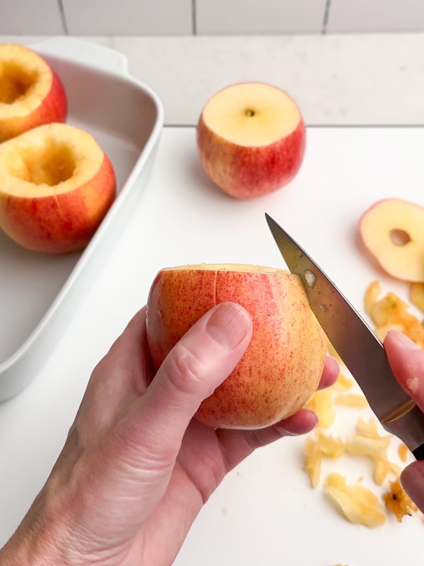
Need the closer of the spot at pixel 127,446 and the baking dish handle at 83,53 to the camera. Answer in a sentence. The spot at pixel 127,446 is the nearer one.
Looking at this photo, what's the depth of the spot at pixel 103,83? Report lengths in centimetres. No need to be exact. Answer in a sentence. I'd estimate 70 centimeters.
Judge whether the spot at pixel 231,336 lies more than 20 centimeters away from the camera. yes
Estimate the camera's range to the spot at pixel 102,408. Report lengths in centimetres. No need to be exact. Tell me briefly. Around 47 centimeters.
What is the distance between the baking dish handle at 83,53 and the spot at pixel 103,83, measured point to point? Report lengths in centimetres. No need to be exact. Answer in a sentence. The distance is about 3 centimeters.
